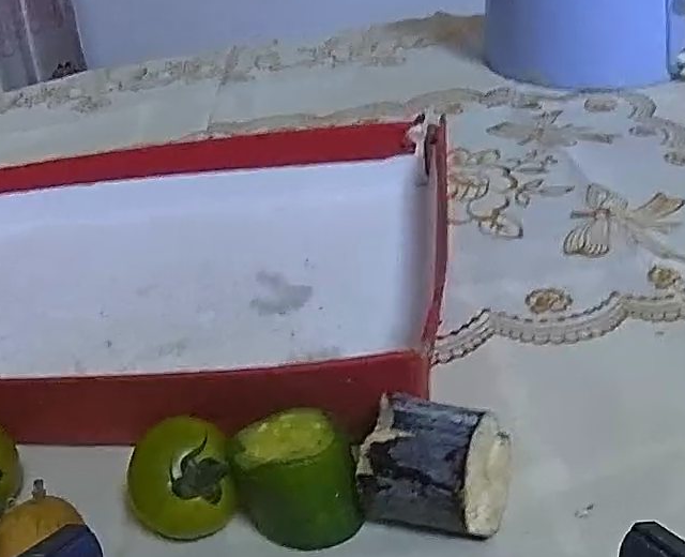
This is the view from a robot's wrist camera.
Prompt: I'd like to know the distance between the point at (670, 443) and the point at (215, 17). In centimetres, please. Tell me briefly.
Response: approx 119.9 centimetres

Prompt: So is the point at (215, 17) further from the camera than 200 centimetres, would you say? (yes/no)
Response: No

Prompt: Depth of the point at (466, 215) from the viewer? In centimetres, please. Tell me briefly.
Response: It's roughly 36.9 centimetres from the lens.

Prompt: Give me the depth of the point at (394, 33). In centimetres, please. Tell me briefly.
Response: I'd say 68.5 centimetres.

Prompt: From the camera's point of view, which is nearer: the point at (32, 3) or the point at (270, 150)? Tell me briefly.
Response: Looks like the point at (270, 150).

